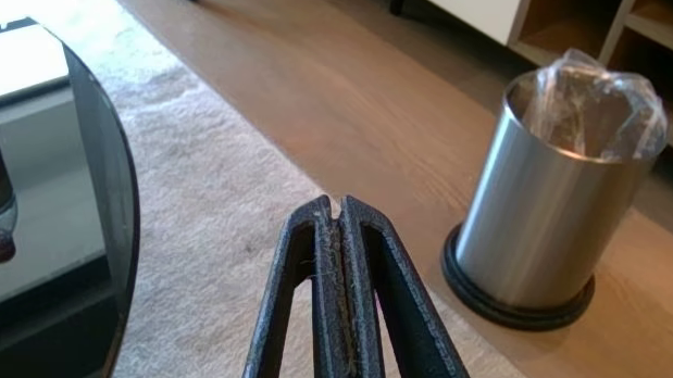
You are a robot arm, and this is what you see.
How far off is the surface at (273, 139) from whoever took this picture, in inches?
roughly 50.9 inches
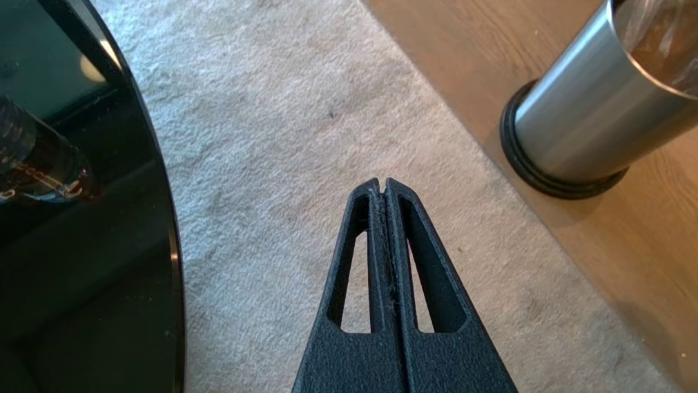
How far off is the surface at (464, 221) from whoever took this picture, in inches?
roughly 29.0 inches
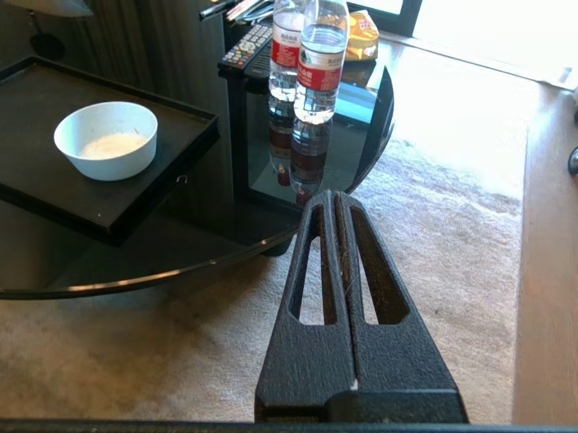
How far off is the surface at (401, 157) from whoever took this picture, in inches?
roughly 49.1 inches
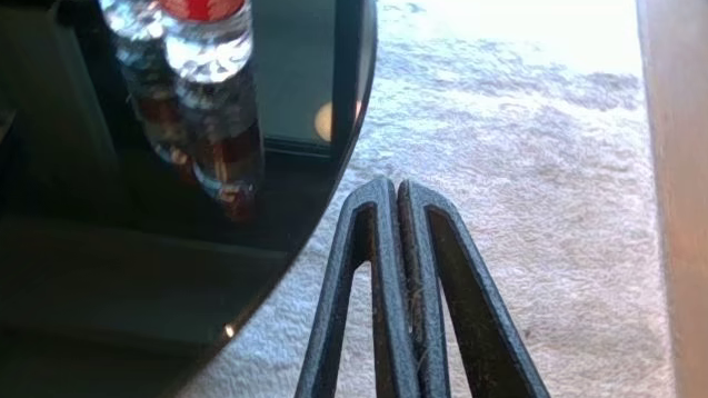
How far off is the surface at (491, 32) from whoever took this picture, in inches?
roughly 48.4 inches
